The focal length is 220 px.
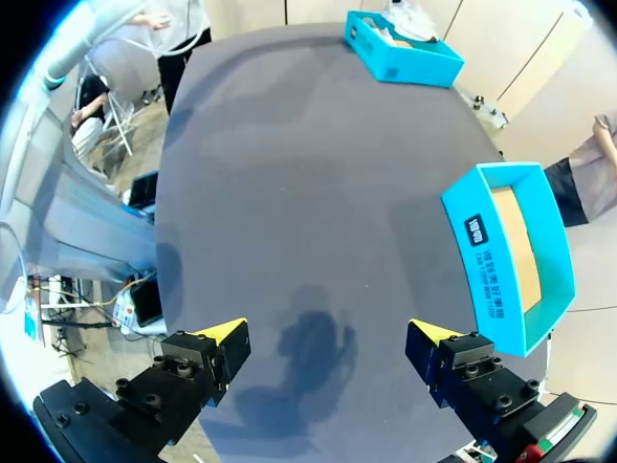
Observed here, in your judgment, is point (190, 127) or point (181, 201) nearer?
point (181, 201)

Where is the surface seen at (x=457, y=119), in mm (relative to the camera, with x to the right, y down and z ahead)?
(447, -356, 503)

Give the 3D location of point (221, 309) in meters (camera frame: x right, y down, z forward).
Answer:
(-0.165, 0.143, 0.372)

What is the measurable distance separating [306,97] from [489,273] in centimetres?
59.4

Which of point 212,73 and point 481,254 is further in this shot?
point 212,73

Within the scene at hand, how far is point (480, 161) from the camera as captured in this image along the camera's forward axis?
1.511 ft

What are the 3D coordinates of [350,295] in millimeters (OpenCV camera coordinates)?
(74, 115, 376)

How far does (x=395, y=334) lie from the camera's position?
35.3cm

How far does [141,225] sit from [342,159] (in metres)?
0.772

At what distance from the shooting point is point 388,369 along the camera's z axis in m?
0.334

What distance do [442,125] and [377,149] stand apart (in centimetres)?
25.4

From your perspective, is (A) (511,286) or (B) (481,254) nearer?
(A) (511,286)

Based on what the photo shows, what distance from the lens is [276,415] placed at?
0.311 metres

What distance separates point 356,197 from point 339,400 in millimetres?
400

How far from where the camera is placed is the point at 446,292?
1.213 feet

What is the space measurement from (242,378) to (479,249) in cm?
51.6

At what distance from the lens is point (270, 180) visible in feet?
1.448

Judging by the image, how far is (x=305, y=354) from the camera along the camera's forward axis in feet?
1.142

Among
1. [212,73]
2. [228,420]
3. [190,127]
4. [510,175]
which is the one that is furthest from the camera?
[212,73]

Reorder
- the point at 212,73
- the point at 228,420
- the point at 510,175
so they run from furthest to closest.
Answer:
1. the point at 212,73
2. the point at 510,175
3. the point at 228,420

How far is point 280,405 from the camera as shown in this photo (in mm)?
318

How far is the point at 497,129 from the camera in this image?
1.527 metres

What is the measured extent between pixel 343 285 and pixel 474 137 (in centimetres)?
59.2
